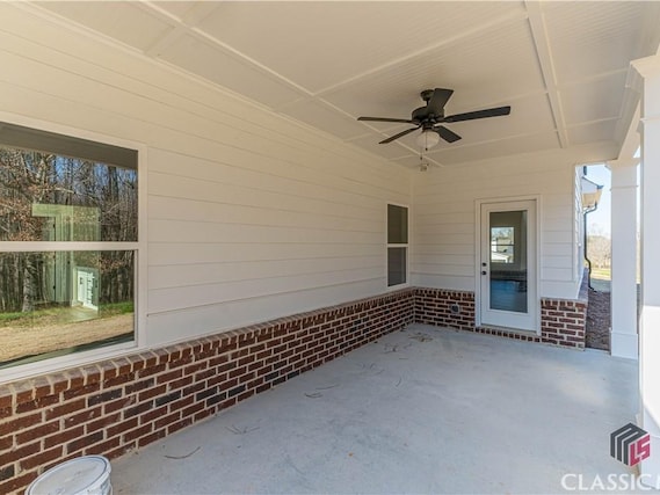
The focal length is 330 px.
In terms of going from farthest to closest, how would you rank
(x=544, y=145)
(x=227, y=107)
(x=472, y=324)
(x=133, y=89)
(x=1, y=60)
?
(x=472, y=324)
(x=544, y=145)
(x=227, y=107)
(x=133, y=89)
(x=1, y=60)

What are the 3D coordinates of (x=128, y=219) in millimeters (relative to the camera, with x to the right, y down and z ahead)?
(-1539, -211, 2532)

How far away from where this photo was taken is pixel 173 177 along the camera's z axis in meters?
2.74

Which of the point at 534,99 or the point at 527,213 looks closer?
the point at 534,99

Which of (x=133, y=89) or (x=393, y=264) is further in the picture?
(x=393, y=264)

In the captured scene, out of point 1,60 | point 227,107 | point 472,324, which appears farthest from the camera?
point 472,324

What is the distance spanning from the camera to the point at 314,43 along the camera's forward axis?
2377mm

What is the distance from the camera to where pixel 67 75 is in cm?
221

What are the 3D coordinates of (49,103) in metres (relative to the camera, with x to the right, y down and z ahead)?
(-1.81, -0.93, 2.14)

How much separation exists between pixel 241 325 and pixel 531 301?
4.48m

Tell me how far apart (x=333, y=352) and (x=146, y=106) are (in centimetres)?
335

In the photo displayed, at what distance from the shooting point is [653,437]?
2.02m

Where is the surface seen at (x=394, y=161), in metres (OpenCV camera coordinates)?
(1.11, -1.46, 5.61)

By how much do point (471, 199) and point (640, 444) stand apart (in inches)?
162

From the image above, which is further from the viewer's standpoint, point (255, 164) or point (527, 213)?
point (527, 213)

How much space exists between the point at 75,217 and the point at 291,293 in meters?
2.18

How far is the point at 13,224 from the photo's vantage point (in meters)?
2.03

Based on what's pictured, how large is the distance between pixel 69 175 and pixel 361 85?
7.88ft

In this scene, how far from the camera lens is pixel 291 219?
12.6ft

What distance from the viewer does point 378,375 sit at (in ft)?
12.4

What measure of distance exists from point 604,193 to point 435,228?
22.2ft

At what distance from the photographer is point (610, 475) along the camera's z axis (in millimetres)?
2133

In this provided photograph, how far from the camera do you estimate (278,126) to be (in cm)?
367
